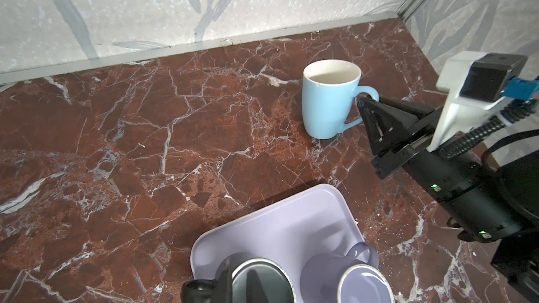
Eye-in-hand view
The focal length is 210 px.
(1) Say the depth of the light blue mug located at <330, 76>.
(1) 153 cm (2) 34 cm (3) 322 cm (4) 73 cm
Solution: (2)
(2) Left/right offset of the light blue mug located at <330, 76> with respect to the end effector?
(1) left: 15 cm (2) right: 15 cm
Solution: (2)
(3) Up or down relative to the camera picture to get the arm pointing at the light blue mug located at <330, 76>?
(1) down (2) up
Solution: (2)
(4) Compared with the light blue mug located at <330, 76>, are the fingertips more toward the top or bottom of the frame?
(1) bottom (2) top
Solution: (1)
